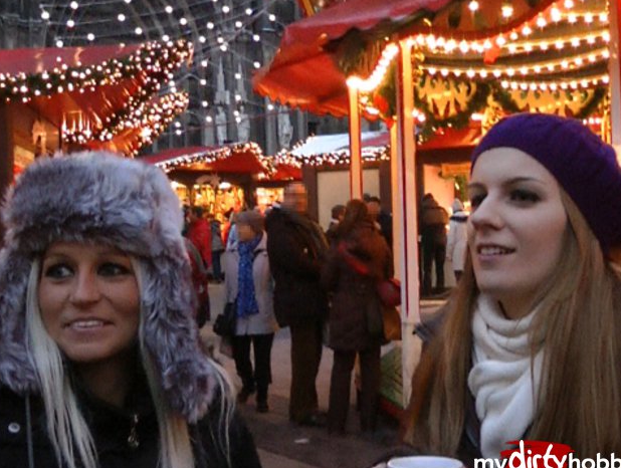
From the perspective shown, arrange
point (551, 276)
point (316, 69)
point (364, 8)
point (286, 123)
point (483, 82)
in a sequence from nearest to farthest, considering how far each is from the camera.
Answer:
1. point (551, 276)
2. point (364, 8)
3. point (316, 69)
4. point (483, 82)
5. point (286, 123)

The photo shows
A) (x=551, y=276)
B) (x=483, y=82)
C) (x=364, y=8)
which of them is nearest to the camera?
(x=551, y=276)

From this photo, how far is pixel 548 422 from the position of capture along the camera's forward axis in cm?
205

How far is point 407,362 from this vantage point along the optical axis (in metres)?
7.70

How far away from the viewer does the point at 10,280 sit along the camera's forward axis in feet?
7.56

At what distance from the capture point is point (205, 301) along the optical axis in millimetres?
9709

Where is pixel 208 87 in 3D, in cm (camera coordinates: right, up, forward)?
(-471, 675, 4663)

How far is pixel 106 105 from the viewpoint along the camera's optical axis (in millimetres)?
14526

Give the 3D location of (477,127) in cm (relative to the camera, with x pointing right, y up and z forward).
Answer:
(221, 142, 1335)

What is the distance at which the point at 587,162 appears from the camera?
2172 millimetres

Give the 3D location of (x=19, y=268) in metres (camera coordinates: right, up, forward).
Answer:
(-0.67, -0.08, 2.31)

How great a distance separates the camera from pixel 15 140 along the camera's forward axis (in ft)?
40.2

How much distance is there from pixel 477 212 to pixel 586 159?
0.26 metres

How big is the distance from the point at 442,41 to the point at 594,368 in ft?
19.4

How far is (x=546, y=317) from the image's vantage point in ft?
6.87

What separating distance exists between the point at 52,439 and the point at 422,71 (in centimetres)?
820

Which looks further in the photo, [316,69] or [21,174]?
[316,69]

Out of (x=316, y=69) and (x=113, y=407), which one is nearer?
(x=113, y=407)

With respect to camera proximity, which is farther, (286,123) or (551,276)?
(286,123)

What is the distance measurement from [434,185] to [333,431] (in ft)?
38.5

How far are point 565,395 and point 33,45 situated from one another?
3215cm

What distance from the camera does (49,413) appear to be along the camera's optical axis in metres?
2.18

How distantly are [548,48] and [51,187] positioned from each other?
8.00m
